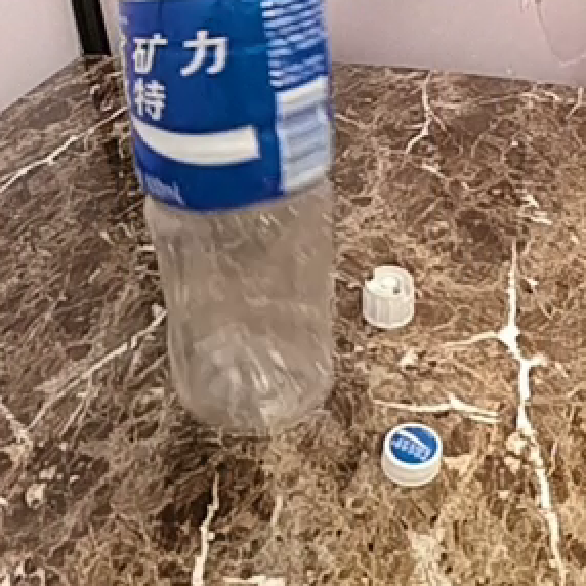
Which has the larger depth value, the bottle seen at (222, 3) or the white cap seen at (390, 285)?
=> The white cap.
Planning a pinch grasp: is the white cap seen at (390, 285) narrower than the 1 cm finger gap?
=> No.
